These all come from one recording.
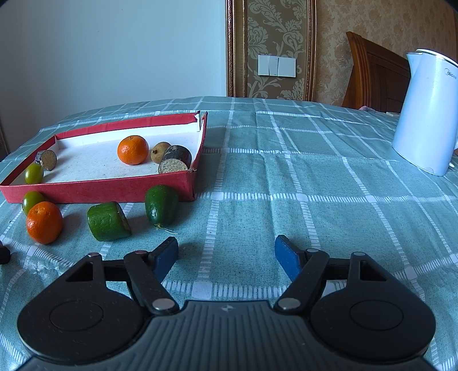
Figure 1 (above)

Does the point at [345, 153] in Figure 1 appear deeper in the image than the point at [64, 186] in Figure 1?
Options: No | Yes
Yes
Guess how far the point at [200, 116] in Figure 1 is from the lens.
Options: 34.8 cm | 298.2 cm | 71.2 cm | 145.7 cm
34.8 cm
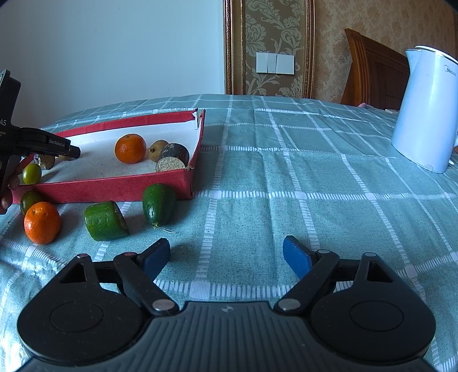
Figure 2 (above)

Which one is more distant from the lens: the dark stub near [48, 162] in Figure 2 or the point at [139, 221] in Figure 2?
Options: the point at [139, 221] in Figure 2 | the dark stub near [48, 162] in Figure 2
the dark stub near [48, 162] in Figure 2
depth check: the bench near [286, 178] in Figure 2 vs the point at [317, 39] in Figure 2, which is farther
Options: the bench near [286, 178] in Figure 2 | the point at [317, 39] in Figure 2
the point at [317, 39] in Figure 2
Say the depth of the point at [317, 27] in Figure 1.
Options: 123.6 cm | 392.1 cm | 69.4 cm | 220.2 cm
69.4 cm
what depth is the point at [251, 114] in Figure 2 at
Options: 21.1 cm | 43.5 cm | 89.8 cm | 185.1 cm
43.5 cm
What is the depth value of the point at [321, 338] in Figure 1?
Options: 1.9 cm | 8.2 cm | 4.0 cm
4.0 cm
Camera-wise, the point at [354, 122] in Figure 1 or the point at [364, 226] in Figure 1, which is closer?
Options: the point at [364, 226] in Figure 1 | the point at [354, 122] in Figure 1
the point at [364, 226] in Figure 1
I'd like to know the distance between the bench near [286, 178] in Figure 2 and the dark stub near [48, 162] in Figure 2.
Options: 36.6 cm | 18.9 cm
36.6 cm
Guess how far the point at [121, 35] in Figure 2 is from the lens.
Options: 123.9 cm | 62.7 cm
62.7 cm
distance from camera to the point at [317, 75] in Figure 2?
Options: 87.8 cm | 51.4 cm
87.8 cm
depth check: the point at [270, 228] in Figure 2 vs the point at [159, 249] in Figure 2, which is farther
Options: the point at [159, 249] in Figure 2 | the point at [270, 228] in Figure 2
the point at [270, 228] in Figure 2
